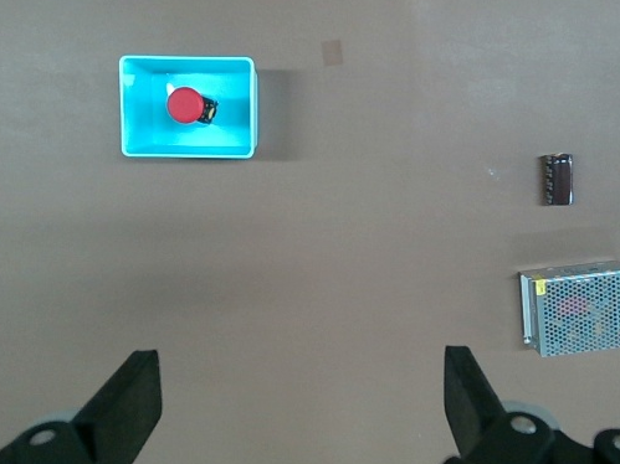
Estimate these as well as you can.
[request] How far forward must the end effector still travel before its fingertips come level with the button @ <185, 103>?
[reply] Roughly 35.3 cm.
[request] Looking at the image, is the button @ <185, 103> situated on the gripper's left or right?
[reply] Left, no doubt.
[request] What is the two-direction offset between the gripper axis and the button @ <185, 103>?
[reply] The gripper should go 14.8 cm to the left and 11.0 cm up.
